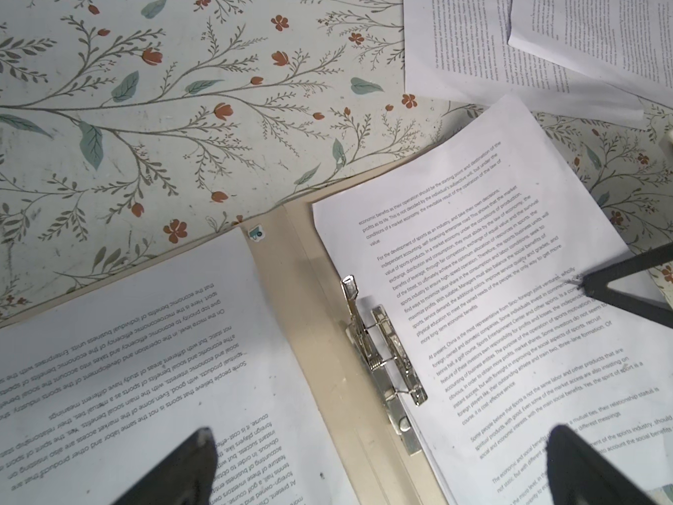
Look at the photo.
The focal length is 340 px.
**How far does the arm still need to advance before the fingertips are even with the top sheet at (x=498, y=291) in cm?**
19 centimeters

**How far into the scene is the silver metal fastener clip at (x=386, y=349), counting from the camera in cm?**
25 centimeters

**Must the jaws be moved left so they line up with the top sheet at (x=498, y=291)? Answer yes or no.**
No

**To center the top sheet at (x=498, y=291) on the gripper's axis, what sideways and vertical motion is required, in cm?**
11 centimeters right; 7 centimeters down

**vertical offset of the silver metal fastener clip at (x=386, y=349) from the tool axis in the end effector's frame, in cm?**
9 centimeters down

